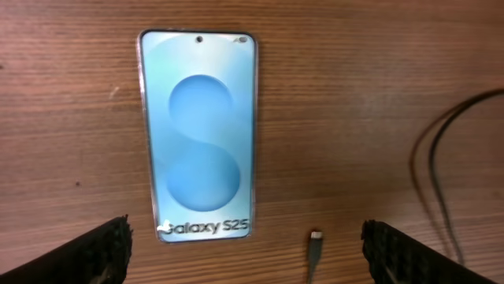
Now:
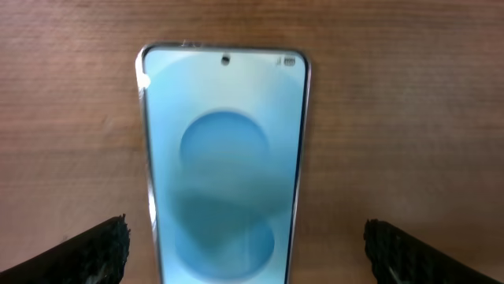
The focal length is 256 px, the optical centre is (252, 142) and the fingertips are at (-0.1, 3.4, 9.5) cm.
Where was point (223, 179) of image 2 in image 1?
[201, 126]
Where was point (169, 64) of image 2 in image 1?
[160, 43]
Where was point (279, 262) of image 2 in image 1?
[246, 191]
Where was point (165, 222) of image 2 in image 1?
[159, 162]
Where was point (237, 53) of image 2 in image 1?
[206, 34]
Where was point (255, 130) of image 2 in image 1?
[222, 89]
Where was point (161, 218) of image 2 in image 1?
[156, 158]
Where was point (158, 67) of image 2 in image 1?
[152, 45]
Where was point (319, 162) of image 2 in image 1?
[270, 114]
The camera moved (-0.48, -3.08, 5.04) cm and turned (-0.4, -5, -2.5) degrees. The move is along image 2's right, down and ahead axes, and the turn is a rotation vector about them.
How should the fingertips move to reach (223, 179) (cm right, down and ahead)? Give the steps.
Same point in image 1: (201, 126)
Lens distortion: small
Without the rotation = (201, 126) rotated by (0.4, 5, 2.5) degrees = (225, 123)
Parallax in y = 123 − 179 = -56 px
Pixels from centre = 123 − 142 = -19 px
Depth = (focal length × move down − pixels from centre × move ahead) ÷ parallax = (256 × (-3.08) − (-19) × 5.04) ÷ (-56) = (-788.48 − (-95.76)) ÷ (-56) = -692.72 ÷ (-56) = 12.4 cm
Right of the camera = (x − centre x) × depth ÷ focal length = (223 − 252) × 12.4 ÷ 256 = -1.4 cm
Down from the camera = (y − centre y) × depth ÷ focal length = (179 − 142) × 12.4 ÷ 256 = 1.8 cm
From the fingertips = (right, down, depth) − fingertips = (-1.4, 1.8, 12.4) − (-0.1, 3.4, 9.5) = (-1.3, -1.6, 2.9) cm
Would closing now pinch that exact spot? no
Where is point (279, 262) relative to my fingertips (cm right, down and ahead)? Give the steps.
Same point in image 1: (246, 191)
Lens distortion: small
Without the rotation = (246, 191) rotated by (0.4, 5, 2.5) degrees = (266, 189)
Parallax in y = 189 − 262 = -73 px
Pixels from centre = 189 − 142 = 47 px
Depth = (focal length × move down − pixels from centre × move ahead) ÷ parallax = (256 × (-3.08) − 47 × 5.04) ÷ (-73) = (-788.48 − 236.88) ÷ (-73) = -1025.36 ÷ (-73) = 14.0 cm
Right of the camera = (x − centre x) × depth ÷ focal length = (279 − 252) × 14.0 ÷ 256 = 1.5 cm
Down from the camera = (y − centre y) × depth ÷ focal length = (262 − 142) × 14.0 ÷ 256 = 6.6 cm
From the fingertips = (right, down, depth) − fingertips = (1.5, 6.6, 14.0) − (-0.1, 3.4, 9.5) = (1.6, 3.2, 4.5) cm
Would closing now pinch that exact spot? no
